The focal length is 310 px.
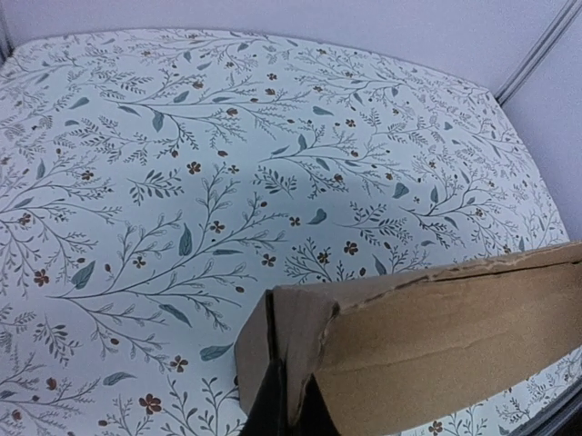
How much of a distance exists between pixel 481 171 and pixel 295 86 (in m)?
0.352

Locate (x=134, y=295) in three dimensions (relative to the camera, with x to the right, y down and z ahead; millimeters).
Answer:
(-143, 77, 258)

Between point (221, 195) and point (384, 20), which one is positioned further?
point (384, 20)

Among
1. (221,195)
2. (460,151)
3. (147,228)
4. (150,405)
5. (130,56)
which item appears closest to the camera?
(150,405)

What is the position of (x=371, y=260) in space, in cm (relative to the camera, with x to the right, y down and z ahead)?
(9.3, 5.2, 33.5)

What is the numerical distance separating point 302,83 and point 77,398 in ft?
1.638

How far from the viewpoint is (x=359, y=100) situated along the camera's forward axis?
1.553 ft

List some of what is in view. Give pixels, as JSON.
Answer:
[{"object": "box", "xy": [436, 345]}]

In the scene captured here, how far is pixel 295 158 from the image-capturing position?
1.244ft

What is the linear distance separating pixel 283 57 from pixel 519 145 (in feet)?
1.846

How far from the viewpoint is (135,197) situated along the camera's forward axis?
1.004ft

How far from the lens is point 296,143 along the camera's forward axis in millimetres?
392

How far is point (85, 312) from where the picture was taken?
23.7 cm

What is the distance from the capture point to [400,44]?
1.840 feet

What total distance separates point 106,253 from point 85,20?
46.3 cm

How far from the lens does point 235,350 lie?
250 mm

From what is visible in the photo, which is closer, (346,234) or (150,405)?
(150,405)

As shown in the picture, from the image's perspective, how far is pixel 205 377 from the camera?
239mm
